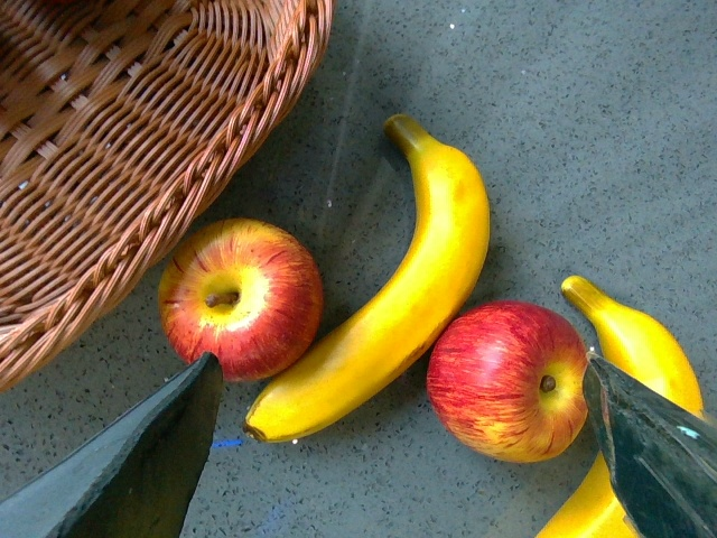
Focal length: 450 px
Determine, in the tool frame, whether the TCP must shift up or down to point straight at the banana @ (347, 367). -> down
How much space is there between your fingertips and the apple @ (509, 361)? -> 10.1 cm
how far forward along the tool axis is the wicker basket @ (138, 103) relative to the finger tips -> 18.3 cm
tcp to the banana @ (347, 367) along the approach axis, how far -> 8.3 cm
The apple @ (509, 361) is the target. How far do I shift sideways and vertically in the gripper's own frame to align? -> 5.4 cm right / 5.5 cm down
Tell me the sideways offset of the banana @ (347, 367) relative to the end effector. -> 1.4 cm left
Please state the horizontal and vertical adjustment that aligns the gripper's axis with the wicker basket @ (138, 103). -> 13.0 cm left / 2.9 cm up
